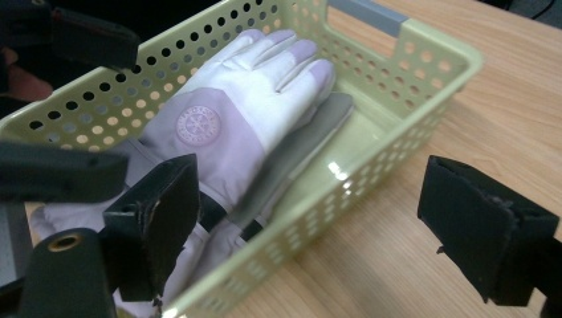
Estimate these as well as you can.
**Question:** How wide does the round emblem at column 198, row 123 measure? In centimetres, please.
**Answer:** 2.8 cm wide.

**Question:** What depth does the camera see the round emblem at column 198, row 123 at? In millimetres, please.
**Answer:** I'd say 194 mm.

